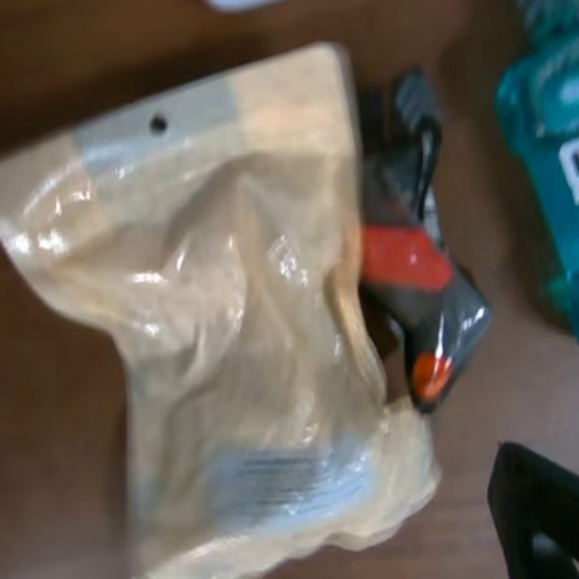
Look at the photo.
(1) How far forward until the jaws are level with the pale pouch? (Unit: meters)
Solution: 0.152 metres
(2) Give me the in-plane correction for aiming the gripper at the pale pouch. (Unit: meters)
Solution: left by 0.027 metres, then up by 0.000 metres
